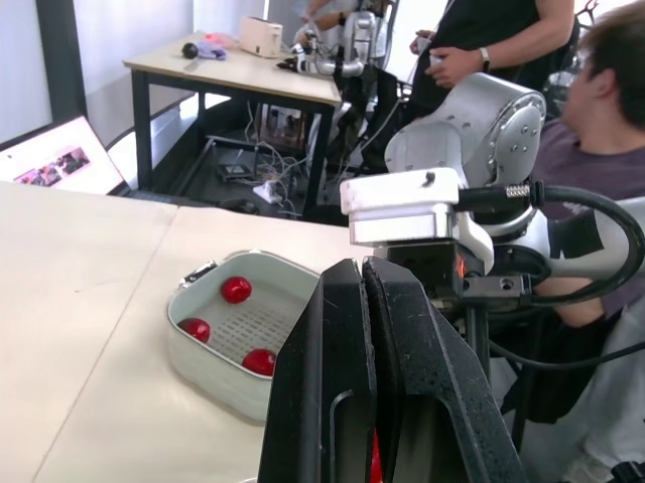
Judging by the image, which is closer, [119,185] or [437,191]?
[437,191]

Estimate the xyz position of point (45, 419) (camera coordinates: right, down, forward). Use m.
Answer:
(-0.225, 0.145, 0.316)

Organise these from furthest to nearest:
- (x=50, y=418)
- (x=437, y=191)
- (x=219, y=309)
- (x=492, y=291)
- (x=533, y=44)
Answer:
(x=533, y=44) > (x=219, y=309) > (x=50, y=418) > (x=492, y=291) > (x=437, y=191)

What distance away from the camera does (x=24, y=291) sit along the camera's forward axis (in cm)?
42.0

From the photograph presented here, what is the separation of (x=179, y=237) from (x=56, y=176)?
483 mm

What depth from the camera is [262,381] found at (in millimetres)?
298

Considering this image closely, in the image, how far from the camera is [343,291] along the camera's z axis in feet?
0.245

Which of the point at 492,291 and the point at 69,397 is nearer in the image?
the point at 492,291

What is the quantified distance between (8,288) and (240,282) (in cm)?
25.2

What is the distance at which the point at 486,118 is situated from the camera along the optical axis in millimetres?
228

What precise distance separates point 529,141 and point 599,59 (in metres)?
0.678

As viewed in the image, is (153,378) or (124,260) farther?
(124,260)

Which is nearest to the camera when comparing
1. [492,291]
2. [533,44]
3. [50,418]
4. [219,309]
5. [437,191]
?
[437,191]

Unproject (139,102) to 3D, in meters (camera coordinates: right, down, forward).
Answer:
(-0.640, -0.479, 1.362)

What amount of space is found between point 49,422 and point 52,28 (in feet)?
3.995

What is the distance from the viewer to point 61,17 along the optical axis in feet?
3.613

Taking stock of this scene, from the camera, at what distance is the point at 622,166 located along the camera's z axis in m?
0.714

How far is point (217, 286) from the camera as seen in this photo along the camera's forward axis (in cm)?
40.6

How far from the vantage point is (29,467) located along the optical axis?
28.7 cm

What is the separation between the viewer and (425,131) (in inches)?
9.84

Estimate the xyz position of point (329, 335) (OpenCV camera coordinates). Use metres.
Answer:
(0.001, 0.015, 0.064)

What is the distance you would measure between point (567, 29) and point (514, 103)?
95.4cm
